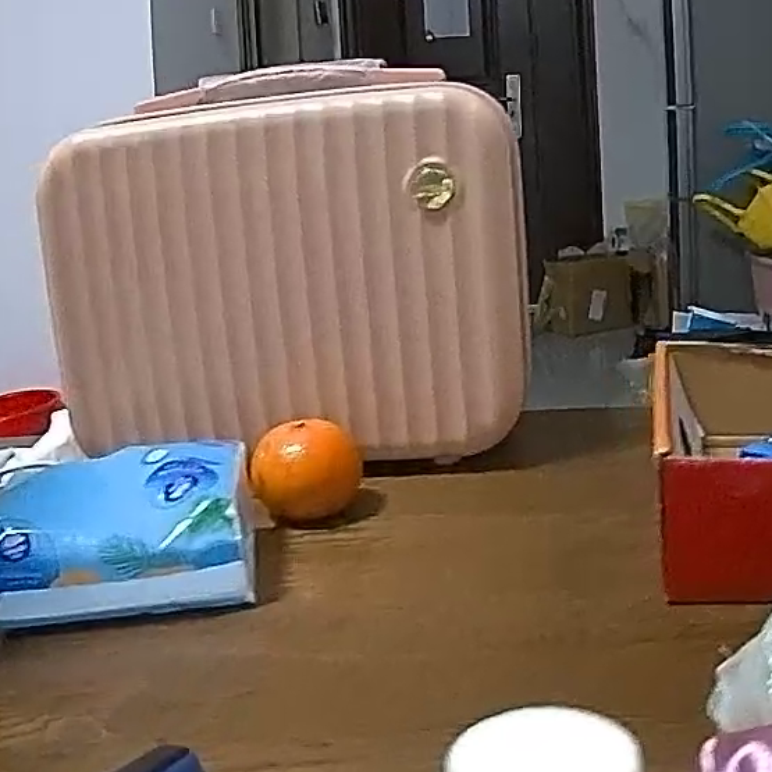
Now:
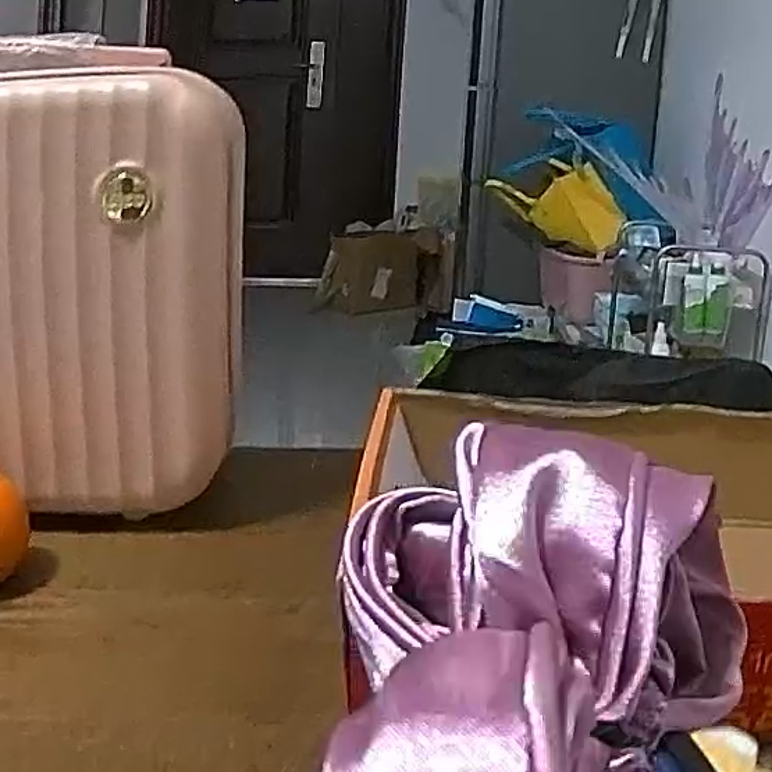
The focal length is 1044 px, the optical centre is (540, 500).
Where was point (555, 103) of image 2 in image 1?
[753, 116]
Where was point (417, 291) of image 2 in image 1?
[633, 311]
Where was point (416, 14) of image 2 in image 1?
[605, 42]
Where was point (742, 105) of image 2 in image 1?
out of view
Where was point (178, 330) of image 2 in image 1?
[482, 297]
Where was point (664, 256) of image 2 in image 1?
out of view
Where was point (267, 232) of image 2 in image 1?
hidden
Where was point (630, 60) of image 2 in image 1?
out of view
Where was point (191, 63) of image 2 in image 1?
hidden
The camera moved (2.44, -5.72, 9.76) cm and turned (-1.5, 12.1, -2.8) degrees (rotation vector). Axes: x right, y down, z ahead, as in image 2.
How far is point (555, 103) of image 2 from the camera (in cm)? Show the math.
Match in image 1: (753, 116)
Lens distortion: too large to triangulate
Depth ≈ 295.3 cm
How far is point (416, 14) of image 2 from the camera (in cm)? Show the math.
Match in image 1: (605, 42)
Lens distortion: too large to triangulate
Depth ≈ 440.6 cm
